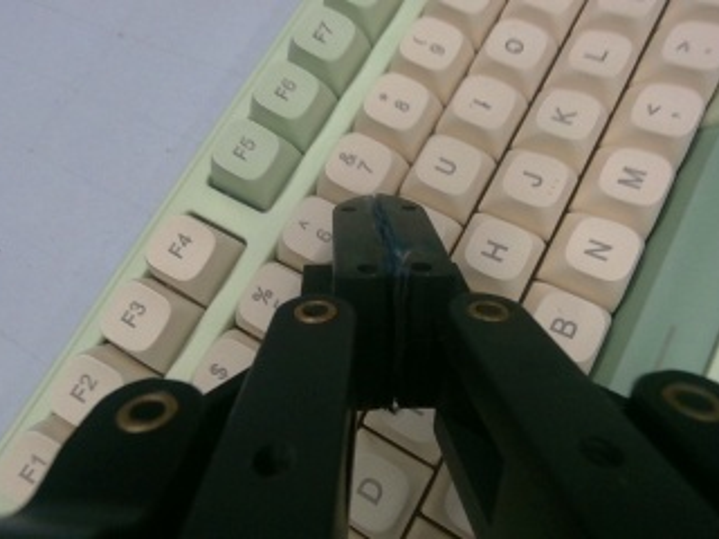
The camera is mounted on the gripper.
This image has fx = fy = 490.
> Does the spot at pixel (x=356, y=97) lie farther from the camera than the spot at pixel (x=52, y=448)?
Yes
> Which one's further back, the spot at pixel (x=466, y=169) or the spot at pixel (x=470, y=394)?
spot at pixel (x=466, y=169)
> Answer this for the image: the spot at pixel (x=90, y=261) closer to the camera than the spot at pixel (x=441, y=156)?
No
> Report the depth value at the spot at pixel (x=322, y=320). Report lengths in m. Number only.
0.076
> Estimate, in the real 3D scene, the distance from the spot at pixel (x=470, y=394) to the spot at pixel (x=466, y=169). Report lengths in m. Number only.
0.061
